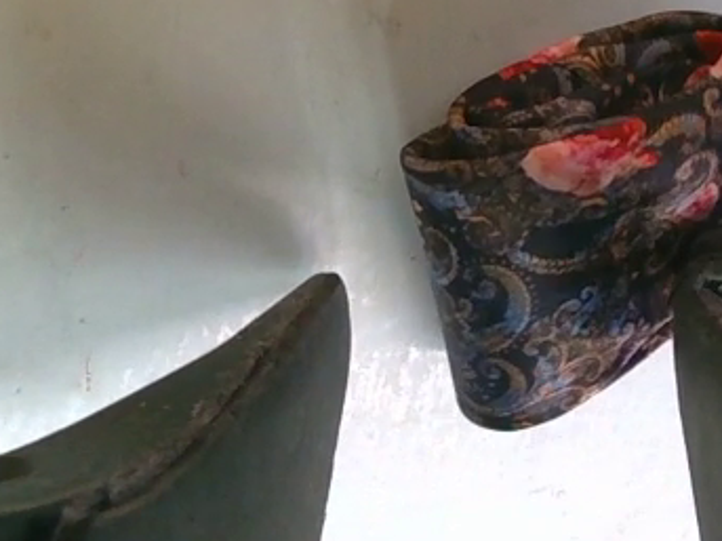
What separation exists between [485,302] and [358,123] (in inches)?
1.49

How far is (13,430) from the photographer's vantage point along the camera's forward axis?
153mm

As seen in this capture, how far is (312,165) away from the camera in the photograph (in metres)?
0.152

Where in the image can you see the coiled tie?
[575, 188]

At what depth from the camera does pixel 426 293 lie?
0.170 meters

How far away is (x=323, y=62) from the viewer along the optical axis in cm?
14.6

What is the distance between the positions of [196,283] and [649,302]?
73 millimetres

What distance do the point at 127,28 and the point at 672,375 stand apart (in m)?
0.139

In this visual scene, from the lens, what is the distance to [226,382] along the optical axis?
4.15 inches

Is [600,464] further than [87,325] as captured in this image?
Yes

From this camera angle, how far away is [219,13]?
13.8cm

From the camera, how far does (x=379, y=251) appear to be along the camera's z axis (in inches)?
6.41

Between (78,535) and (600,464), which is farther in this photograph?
(600,464)

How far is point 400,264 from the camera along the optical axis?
16.5cm

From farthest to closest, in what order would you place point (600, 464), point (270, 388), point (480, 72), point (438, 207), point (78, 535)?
point (600, 464)
point (480, 72)
point (438, 207)
point (270, 388)
point (78, 535)

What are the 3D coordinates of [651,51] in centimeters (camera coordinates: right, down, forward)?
(4.8, -3.6, 14.2)

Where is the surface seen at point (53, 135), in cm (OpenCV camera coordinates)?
(-4.3, -2.0, 13.7)

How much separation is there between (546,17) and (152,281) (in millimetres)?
80
